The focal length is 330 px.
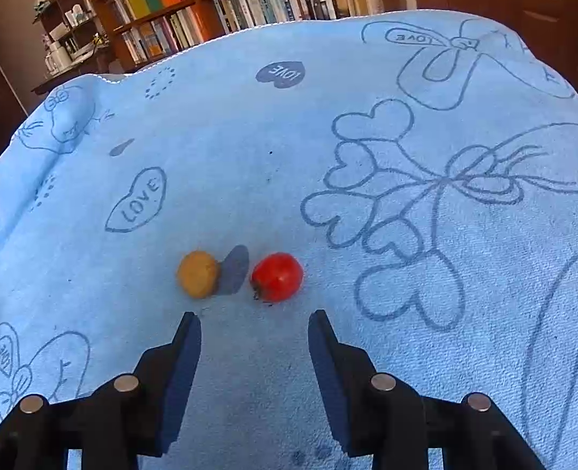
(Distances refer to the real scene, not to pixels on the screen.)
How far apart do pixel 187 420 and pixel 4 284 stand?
26.2 cm

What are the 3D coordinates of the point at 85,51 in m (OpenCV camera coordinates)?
(-1.324, -1.244, 1.641)

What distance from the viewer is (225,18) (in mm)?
1227

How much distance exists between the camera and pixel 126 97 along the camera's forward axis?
45.5cm

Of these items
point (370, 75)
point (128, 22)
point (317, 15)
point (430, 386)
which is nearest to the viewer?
point (430, 386)

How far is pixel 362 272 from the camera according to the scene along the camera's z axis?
0.598ft

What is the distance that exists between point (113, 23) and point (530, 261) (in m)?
2.193

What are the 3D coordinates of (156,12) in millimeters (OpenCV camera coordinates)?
(-657, -1174, 1331)

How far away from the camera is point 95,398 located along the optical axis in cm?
6.3

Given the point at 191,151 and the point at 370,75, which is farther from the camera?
the point at 370,75

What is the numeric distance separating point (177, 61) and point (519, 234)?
0.523m

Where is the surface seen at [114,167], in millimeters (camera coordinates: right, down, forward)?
(-188, -75, 318)

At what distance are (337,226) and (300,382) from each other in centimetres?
9.9

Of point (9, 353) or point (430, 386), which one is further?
point (9, 353)

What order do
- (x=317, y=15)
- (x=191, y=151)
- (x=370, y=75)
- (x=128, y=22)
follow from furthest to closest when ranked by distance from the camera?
(x=128, y=22) > (x=317, y=15) > (x=370, y=75) > (x=191, y=151)

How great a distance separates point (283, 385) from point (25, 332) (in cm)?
21.9

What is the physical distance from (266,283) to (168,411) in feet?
0.350

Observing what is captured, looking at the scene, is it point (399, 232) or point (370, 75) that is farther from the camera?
point (370, 75)

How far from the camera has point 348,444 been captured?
0.210 feet

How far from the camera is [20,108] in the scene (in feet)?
12.407

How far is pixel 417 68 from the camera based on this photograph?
31.3 cm

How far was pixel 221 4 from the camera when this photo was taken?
117.4 cm

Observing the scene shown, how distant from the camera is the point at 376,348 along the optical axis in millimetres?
153
